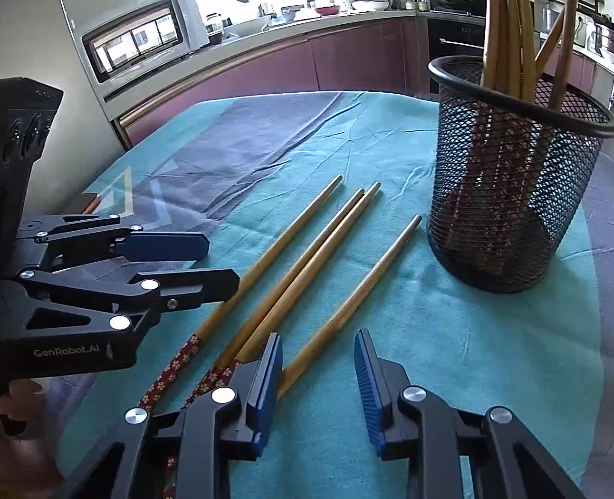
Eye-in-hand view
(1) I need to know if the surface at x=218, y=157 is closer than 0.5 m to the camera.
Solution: Yes.
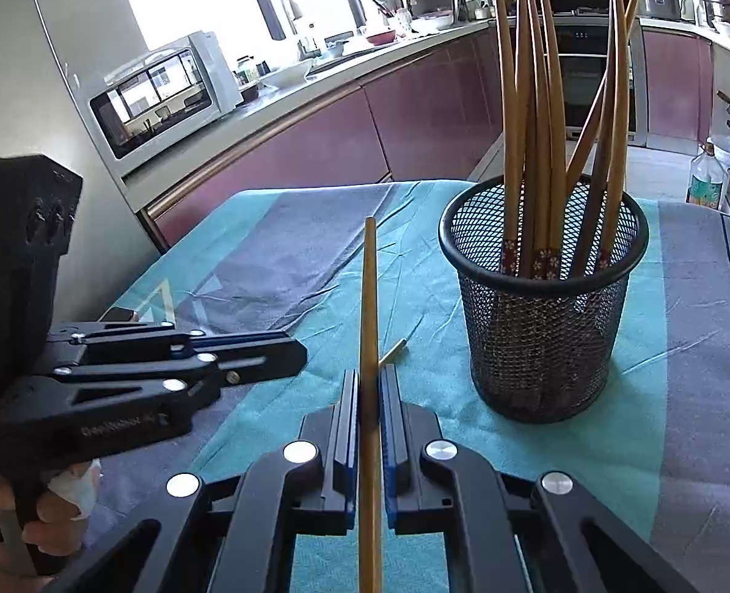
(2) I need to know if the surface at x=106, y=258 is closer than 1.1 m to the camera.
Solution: Yes.
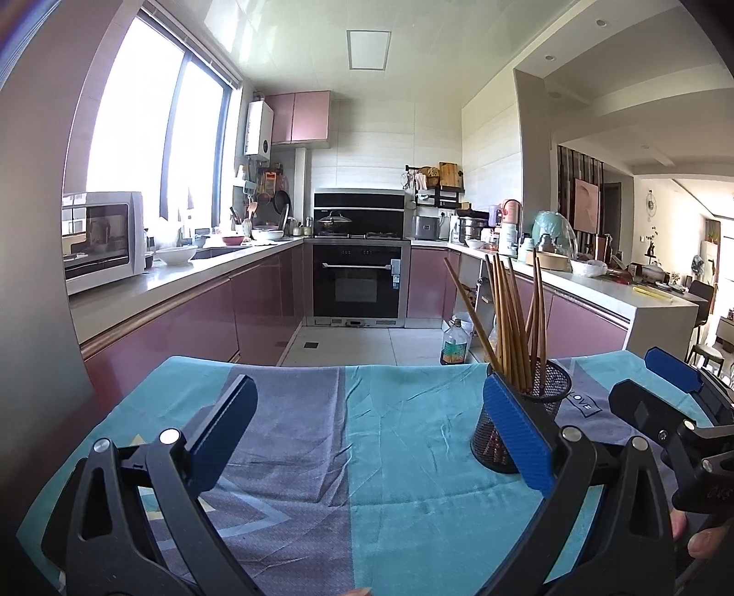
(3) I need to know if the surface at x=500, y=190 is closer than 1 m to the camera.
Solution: No.
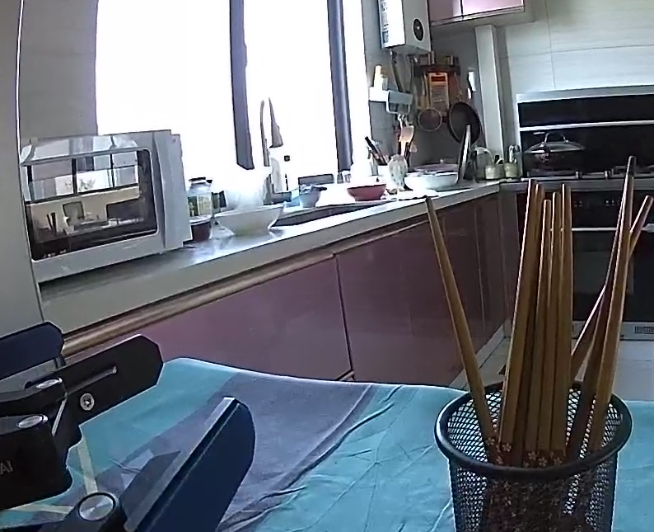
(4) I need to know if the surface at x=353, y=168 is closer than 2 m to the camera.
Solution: No.
